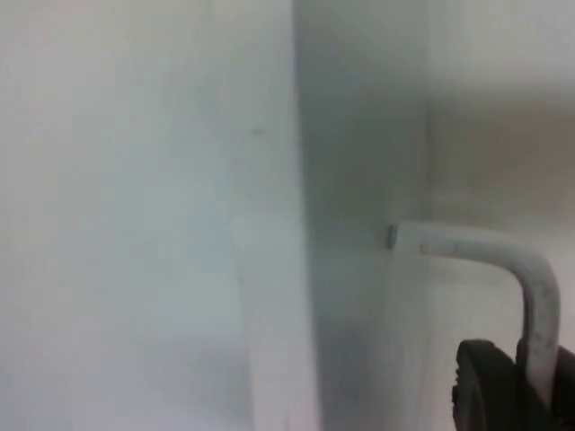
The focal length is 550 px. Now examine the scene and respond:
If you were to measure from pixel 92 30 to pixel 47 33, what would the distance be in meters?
0.021

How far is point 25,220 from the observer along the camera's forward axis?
0.228 metres

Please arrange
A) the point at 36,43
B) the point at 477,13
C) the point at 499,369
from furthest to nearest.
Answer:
the point at 36,43 → the point at 477,13 → the point at 499,369

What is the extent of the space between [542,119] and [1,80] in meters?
0.193

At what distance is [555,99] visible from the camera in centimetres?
13.6

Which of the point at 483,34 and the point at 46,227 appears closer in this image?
the point at 483,34

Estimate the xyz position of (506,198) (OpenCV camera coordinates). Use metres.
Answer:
(0.057, -0.007, 0.148)

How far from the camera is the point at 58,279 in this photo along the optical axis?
0.227m

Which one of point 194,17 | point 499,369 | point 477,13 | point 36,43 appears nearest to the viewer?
point 499,369

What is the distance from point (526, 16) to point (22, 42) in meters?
0.172

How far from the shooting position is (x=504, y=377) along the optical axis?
9.7 centimetres

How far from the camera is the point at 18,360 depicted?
24.0cm

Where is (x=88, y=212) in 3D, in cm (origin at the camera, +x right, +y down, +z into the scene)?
(-7.7, -0.5, 21.1)

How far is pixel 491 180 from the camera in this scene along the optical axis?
0.486 ft

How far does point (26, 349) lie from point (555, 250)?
8.22 inches

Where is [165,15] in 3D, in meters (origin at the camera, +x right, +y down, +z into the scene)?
(-0.039, -0.066, 0.175)

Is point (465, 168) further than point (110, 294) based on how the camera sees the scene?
No

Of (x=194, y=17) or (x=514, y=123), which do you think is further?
(x=194, y=17)

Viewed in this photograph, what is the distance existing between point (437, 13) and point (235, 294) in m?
0.108

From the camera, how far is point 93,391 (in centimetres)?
22.7

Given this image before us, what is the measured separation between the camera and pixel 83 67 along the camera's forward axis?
196 mm

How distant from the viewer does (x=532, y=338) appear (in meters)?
0.113
